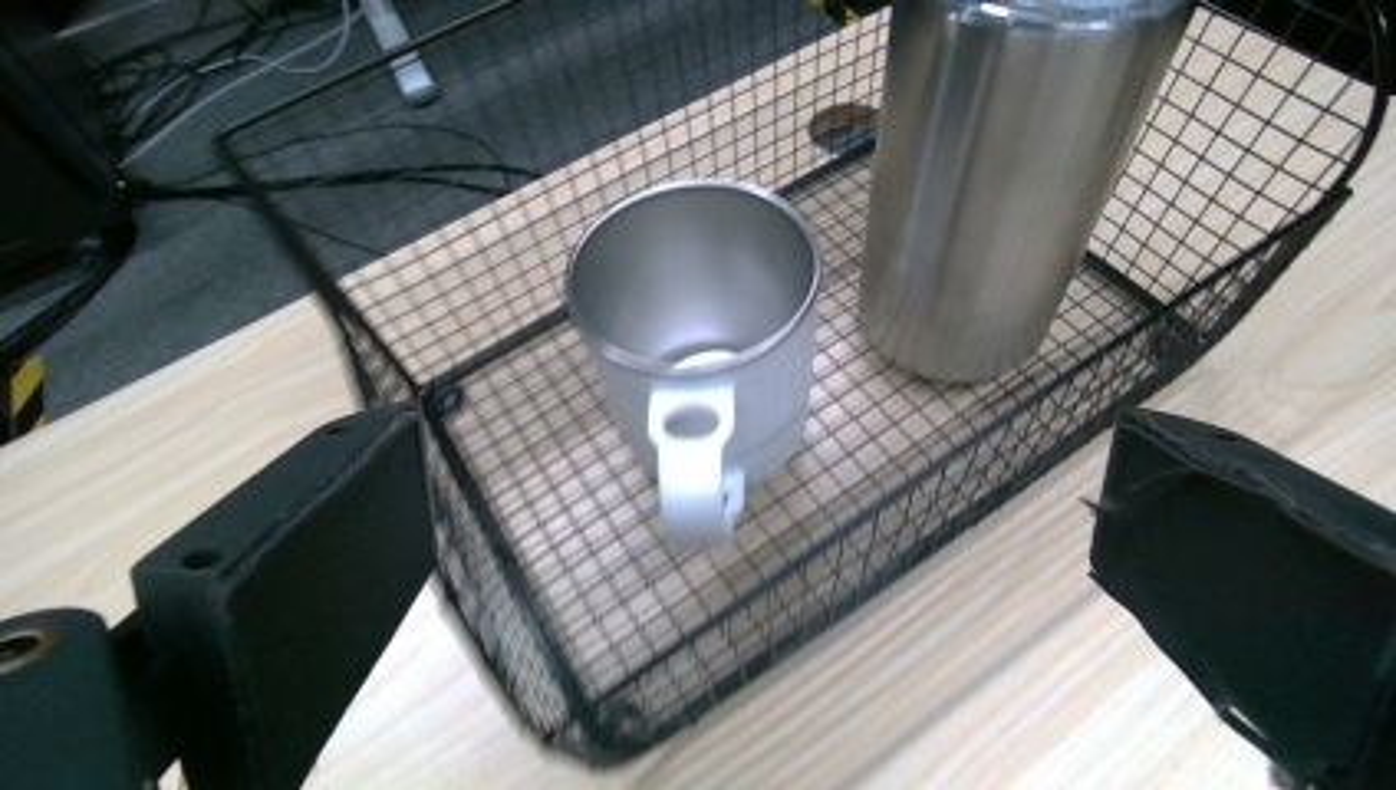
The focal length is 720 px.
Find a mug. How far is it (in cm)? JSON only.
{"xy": [696, 261], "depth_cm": 29.1}
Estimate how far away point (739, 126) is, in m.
0.44
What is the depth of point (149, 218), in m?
1.37
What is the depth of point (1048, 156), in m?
0.22
